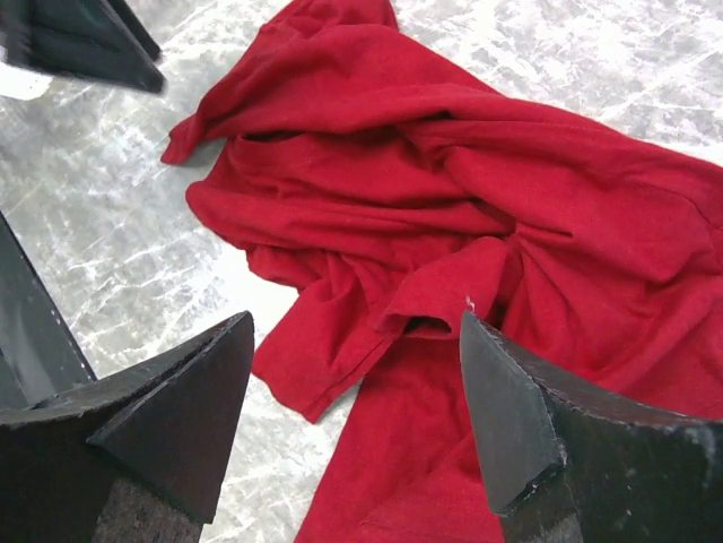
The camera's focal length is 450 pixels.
From the viewpoint of this shot, is the surface at (558, 499) under 100 millimetres away? Reply YES or NO.
YES

What's the camera depth reading for the surface at (465, 126) in mm? Just the number.
296

What distance separates the surface at (93, 466) from the surface at (25, 289) in mm? Just the number.
466

Depth reading at the surface at (305, 117) in mm? Just the number.
334

What depth would a depth sensor at the camera report for the surface at (76, 420) in mm? Just the number.
63

Next, the distance between the surface at (302, 332) and the surface at (305, 117). In mm, please. Just the number.
160

closest to cam between the surface at (25, 289) and the surface at (93, 466)?
surface at (93, 466)

